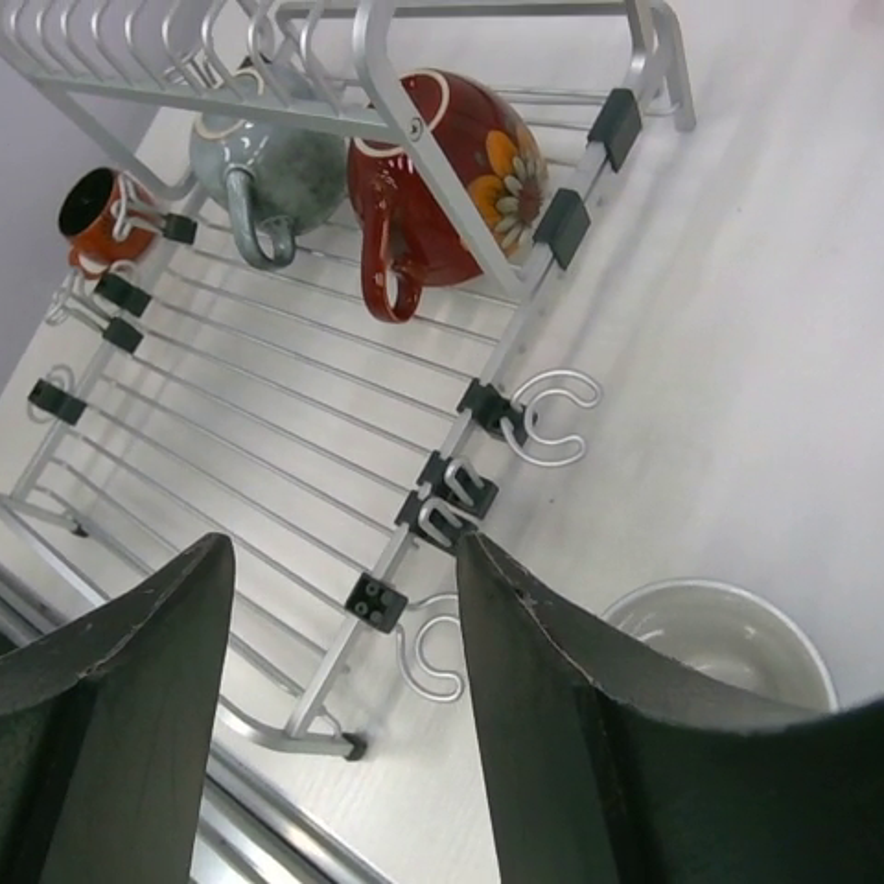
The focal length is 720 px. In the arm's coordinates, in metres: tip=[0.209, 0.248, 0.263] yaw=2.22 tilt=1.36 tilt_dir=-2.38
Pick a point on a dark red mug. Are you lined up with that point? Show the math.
Dark red mug: at (411, 240)
Spot straight below the gripper: (600, 692)
Error right in the image ≈ -0.046 m
Error up in the image ≈ 0.224 m
Image right, in the arm's axes = (cos(yaw), sin(yaw)) = (cos(2.22), sin(2.22)) = (-0.605, 0.797)
Image up, in the arm's axes = (-sin(yaw), cos(yaw)) = (-0.797, -0.605)
Move = error right * image right + error up * image up = -0.046 * (-0.605, 0.797) + 0.224 * (-0.797, -0.605) = (-0.151, -0.172) m
Goal = tip + move = (0.209, 0.248) + (-0.151, -0.172) = (0.058, 0.076) m
Distance to move = sqrt((-0.151)^2 + (-0.172)^2) = 0.229 m
Lined up (within 0.02 m)? 0.229 >= 0.02, so no
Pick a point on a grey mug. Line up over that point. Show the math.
Grey mug: at (277, 175)
Spot straight below the gripper: (600, 692)
Error right in the image ≈ -0.125 m
Error up in the image ≈ 0.296 m
Image right, in the arm's axes = (cos(yaw), sin(yaw)) = (cos(2.22), sin(2.22)) = (-0.605, 0.797)
Image up, in the arm's axes = (-sin(yaw), cos(yaw)) = (-0.797, -0.605)
Move = error right * image right + error up * image up = -0.125 * (-0.605, 0.797) + 0.296 * (-0.797, -0.605) = (-0.160, -0.279) m
Goal = tip + move = (0.209, 0.248) + (-0.160, -0.279) = (0.049, -0.031) m
Distance to move = sqrt((-0.160)^2 + (-0.279)^2) = 0.322 m
Lined up to begin with (within 0.02 m)? 0.322 >= 0.02, so no
